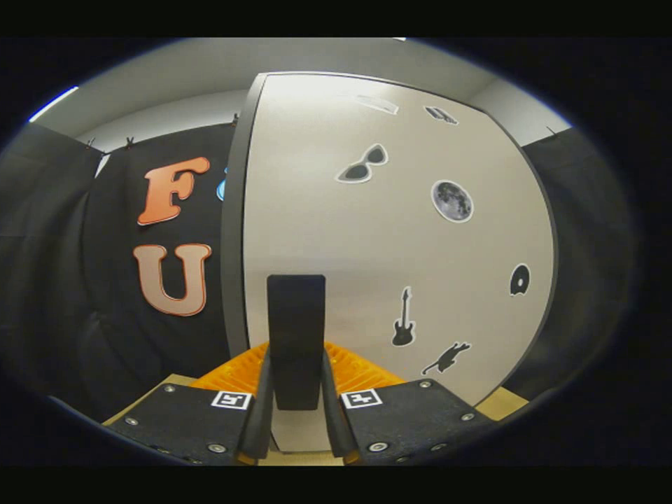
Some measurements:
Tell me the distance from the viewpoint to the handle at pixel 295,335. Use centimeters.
12.4

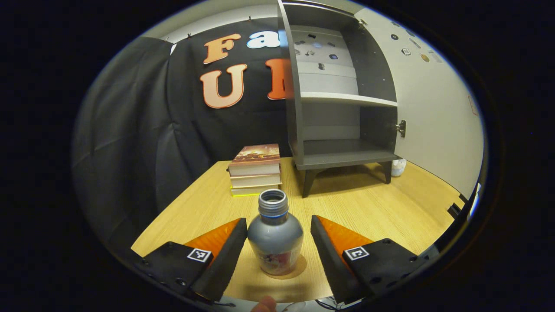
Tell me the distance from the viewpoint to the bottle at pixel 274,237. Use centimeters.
11.2

